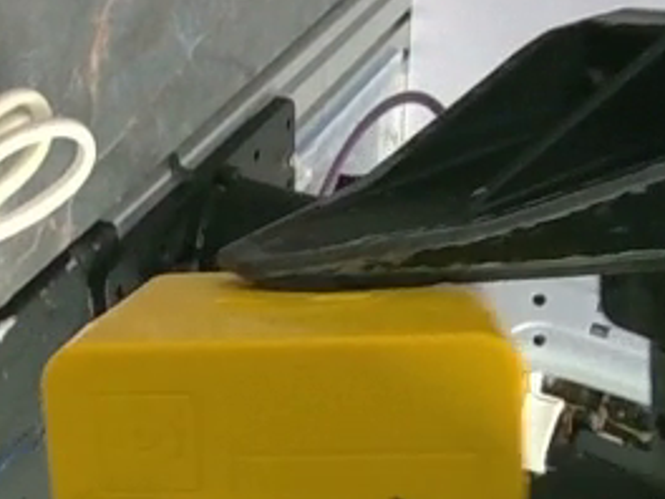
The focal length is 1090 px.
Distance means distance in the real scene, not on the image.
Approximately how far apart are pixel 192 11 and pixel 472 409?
0.431m

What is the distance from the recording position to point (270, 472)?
0.131 meters

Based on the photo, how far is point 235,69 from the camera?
590mm

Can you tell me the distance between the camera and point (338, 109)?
0.736 metres

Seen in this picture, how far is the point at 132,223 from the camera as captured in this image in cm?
52.1

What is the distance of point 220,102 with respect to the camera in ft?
1.910

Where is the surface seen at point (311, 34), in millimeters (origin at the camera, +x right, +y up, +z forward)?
(-15, 127, 671)

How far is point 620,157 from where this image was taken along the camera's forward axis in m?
0.180

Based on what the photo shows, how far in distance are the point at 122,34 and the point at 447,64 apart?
15.90 inches

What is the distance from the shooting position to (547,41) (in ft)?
0.645

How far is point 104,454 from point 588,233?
0.237 feet

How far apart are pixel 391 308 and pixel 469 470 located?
0.026 m

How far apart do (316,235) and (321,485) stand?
0.157 feet

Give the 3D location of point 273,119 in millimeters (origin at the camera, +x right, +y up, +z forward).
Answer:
(-35, 71, 623)

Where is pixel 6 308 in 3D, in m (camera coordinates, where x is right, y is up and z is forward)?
(-0.138, -0.025, 0.450)

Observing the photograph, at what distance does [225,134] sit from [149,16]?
0.106 m

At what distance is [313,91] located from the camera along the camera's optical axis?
69.3cm

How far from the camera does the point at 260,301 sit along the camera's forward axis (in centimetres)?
15.7
